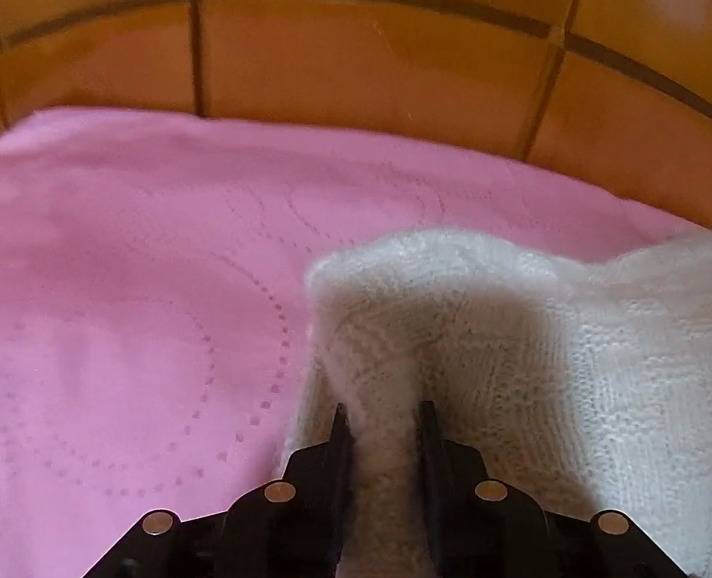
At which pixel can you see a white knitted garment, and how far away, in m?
(615, 377), 0.102 m

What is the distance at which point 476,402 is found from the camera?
0.344ft

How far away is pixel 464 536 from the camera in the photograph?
0.211 ft

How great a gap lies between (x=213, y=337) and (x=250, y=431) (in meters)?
0.054

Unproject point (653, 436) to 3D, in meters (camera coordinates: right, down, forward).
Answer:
(0.088, 0.043, 0.089)

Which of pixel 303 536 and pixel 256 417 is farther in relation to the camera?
pixel 256 417

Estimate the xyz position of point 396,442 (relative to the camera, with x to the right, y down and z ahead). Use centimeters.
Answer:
(1.0, 3.9, 9.5)

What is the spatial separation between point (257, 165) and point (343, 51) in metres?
0.156

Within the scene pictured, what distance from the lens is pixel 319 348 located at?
116mm

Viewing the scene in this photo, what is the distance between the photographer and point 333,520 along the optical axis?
0.068 metres

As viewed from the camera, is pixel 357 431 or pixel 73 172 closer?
pixel 357 431

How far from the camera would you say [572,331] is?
115 millimetres

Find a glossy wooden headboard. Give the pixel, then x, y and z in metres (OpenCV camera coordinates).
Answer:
(387, 47), at (0.028, -0.246, 0.355)

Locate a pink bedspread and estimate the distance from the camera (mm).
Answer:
[94,306], 192 mm

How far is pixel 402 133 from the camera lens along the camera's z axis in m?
0.421

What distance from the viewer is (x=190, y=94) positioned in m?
0.397

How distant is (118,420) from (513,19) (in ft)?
1.474

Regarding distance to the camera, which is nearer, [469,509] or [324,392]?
[469,509]

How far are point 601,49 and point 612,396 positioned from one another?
15.89 inches

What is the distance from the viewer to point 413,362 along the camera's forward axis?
0.110 m
